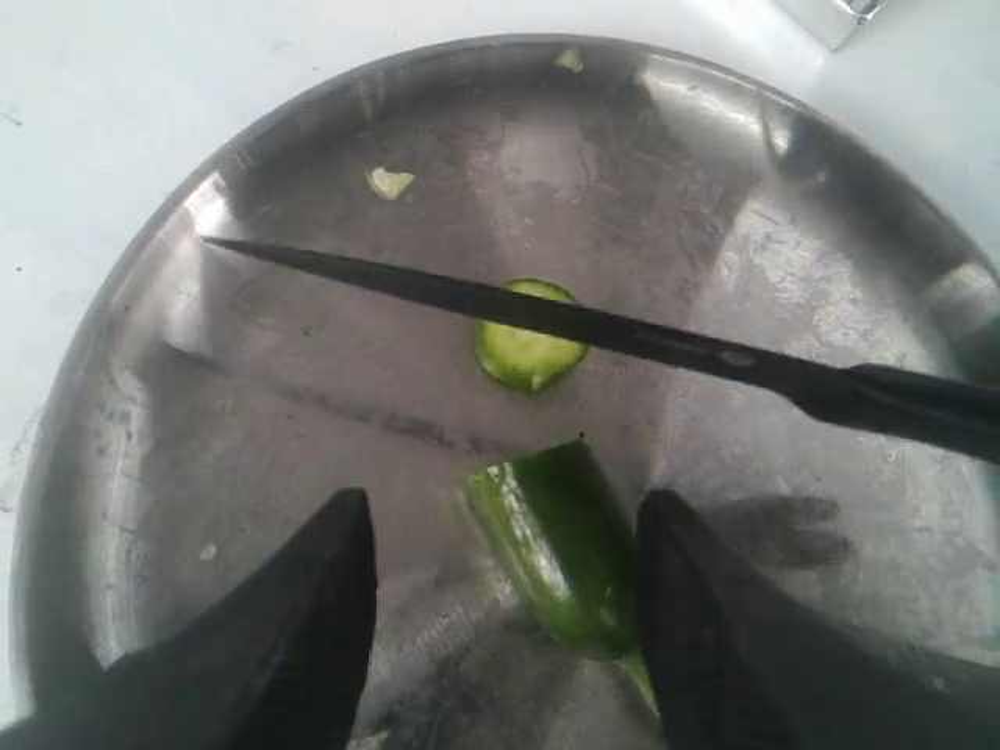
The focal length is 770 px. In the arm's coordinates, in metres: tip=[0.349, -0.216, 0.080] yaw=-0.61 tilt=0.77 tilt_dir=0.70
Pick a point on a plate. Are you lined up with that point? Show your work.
Plate: at (157, 407)
Where the gripper would land if it went straight down: (441, 575)
Error right in the picture ≈ -0.064 m
Error up in the picture ≈ 0.034 m
Picture right, in the arm's axes = (cos(yaw), sin(yaw)) = (cos(-0.61), sin(-0.61)) = (0.820, -0.573)
Picture up, in the arm's axes = (-sin(yaw), cos(yaw)) = (0.573, 0.820)
Move = error right * picture right + error up * picture up = -0.064 * (0.820, -0.573) + 0.034 * (0.573, 0.820) = (-0.033, 0.065) m
Goal = tip + move = (0.349, -0.216) + (-0.033, 0.065) = (0.316, -0.151) m
Length of the move = sqrt((-0.033)^2 + 0.065^2) = 0.073 m
Lined up (within 0.02 m)? 0.073 >= 0.02, so no
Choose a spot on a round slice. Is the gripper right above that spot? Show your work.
Round slice: at (528, 338)
Where the gripper would land if it went straight down: (441, 575)
Error right in the picture ≈ 0.017 m
Error up in the picture ≈ 0.054 m
Picture right, in the arm's axes = (cos(yaw), sin(yaw)) = (cos(-0.61), sin(-0.61)) = (0.820, -0.573)
Picture up, in the arm's axes = (-sin(yaw), cos(yaw)) = (0.573, 0.820)
Move = error right * picture right + error up * picture up = 0.017 * (0.820, -0.573) + 0.054 * (0.573, 0.820) = (0.045, 0.035) m
Goal = tip + move = (0.349, -0.216) + (0.045, 0.035) = (0.394, -0.181) m
Length of the move = sqrt(0.045^2 + 0.035^2) = 0.057 m
Lined up (within 0.02 m)? 0.057 >= 0.02, so no
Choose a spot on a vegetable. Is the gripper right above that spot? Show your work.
Vegetable: at (563, 539)
Where the gripper would land if it went straight down: (441, 575)
Error right in the picture ≈ 0.020 m
Error up in the picture ≈ 0.005 m
Picture right, in the arm's axes = (cos(yaw), sin(yaw)) = (cos(-0.61), sin(-0.61)) = (0.820, -0.573)
Picture up, in the arm's axes = (-sin(yaw), cos(yaw)) = (0.573, 0.820)
Move = error right * picture right + error up * picture up = 0.020 * (0.820, -0.573) + 0.005 * (0.573, 0.820) = (0.019, -0.007) m
Goal = tip + move = (0.349, -0.216) + (0.019, -0.007) = (0.368, -0.223) m
Length of the move = sqrt(0.019^2 + (-0.007)^2) = 0.02025 m
Lined up (within 0.02 m)? 0.02025 >= 0.02, so no
